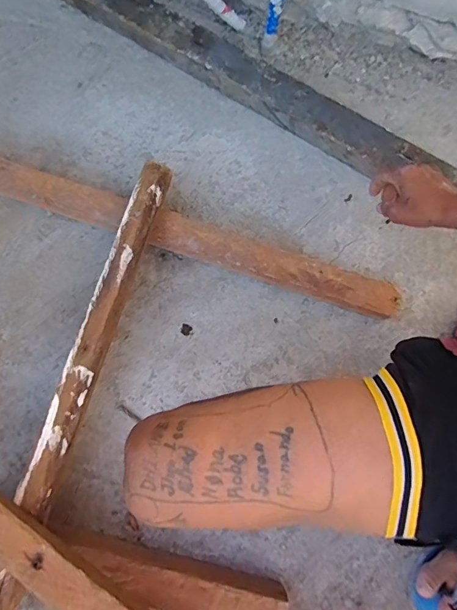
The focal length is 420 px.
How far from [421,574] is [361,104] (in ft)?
2.339

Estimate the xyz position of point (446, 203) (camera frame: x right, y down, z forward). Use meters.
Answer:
(0.248, -0.116, 0.490)

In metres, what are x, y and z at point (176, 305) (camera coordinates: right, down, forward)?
(-0.082, 0.000, 0.657)

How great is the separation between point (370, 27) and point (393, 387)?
23.96 inches

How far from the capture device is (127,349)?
0.641 m

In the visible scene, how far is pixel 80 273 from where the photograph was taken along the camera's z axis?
0.656 m

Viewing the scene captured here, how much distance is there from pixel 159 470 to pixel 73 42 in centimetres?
74.3

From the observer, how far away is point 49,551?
49.1 cm

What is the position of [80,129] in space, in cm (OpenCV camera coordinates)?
(-25.3, -30.0, 69.8)

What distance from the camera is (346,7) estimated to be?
2.206 feet

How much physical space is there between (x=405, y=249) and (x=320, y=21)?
413mm

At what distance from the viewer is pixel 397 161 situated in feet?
2.189

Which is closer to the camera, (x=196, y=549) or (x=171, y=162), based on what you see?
(x=196, y=549)

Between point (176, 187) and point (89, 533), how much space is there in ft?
1.727

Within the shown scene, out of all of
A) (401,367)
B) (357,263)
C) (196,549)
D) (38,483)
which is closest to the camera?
(401,367)

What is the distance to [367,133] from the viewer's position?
666 mm

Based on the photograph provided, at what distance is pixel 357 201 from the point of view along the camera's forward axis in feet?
2.283

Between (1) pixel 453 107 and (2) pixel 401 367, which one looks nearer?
(2) pixel 401 367

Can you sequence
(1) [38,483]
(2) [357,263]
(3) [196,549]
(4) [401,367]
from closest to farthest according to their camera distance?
(4) [401,367] → (1) [38,483] → (3) [196,549] → (2) [357,263]

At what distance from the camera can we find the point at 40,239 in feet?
2.172

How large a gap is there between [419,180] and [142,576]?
0.601 meters

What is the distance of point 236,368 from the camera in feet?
2.119

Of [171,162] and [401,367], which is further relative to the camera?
[171,162]
